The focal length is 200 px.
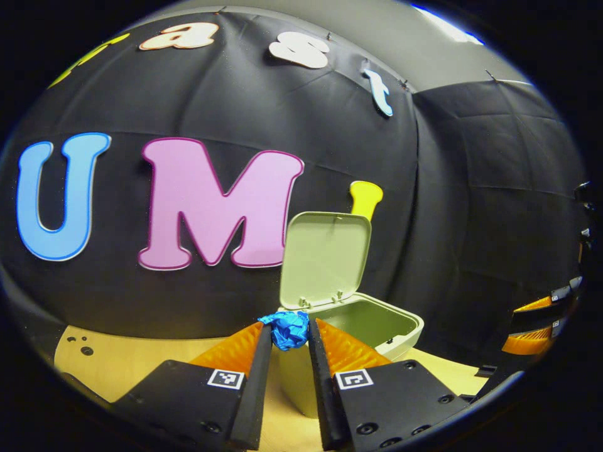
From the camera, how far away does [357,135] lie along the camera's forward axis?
58.7cm

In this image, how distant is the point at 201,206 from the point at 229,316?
31.0 cm

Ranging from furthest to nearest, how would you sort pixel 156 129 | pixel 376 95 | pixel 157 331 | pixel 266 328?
pixel 376 95, pixel 157 331, pixel 156 129, pixel 266 328

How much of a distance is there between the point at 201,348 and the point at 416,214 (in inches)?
41.71

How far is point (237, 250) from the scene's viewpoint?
42.3cm

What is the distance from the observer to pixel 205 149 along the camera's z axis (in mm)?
350

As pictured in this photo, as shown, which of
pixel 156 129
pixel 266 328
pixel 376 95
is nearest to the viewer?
pixel 266 328

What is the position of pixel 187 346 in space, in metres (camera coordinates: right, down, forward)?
(-0.321, 0.394, 0.409)

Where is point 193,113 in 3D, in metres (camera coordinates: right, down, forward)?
(-0.221, -0.274, 0.317)

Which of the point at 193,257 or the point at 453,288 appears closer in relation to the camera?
the point at 193,257

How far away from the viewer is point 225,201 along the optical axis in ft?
1.294

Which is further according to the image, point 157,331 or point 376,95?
point 376,95

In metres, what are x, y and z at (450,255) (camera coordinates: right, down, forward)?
(0.690, 0.146, 0.735)

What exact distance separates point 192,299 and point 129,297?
0.526 ft

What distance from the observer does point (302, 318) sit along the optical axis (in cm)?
13.2

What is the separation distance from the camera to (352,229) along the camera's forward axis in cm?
39.3

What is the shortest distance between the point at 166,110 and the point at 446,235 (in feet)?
3.647

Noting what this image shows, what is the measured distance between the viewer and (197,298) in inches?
15.10

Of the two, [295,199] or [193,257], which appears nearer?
[193,257]

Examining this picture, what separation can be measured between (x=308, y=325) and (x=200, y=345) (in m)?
0.508

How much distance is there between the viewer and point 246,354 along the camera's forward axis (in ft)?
0.261

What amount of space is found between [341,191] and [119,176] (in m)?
0.555

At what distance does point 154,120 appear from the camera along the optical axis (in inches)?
10.70
